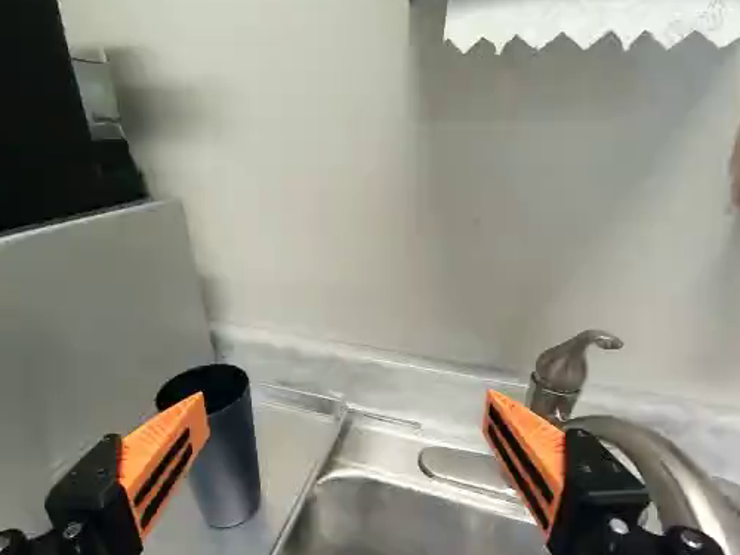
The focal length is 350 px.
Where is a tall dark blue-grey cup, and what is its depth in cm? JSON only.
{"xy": [225, 472], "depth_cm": 35.3}
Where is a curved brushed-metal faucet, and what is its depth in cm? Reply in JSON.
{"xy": [688, 498], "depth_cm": 20.3}
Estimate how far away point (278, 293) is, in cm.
56.0
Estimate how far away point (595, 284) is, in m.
0.413
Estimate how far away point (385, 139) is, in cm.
41.5
